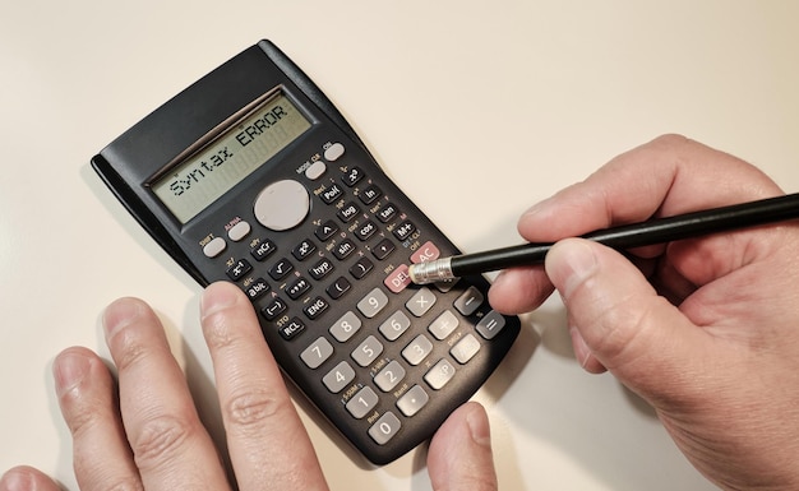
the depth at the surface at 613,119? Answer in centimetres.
42.6 centimetres

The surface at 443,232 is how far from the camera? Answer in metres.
0.400 metres

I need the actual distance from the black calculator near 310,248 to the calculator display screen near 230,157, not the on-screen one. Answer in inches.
1.9 inches

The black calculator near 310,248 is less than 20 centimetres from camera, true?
Nope

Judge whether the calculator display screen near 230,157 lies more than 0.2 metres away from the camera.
Yep

